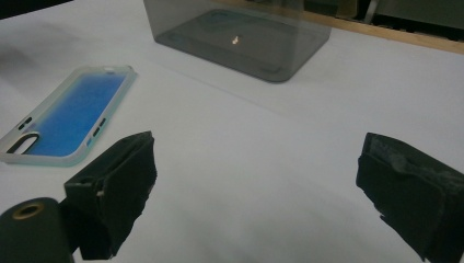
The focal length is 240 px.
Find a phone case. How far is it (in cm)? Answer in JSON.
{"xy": [60, 128], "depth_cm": 22.6}
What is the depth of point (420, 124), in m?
0.221
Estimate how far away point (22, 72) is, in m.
0.304
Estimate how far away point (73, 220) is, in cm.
6.2
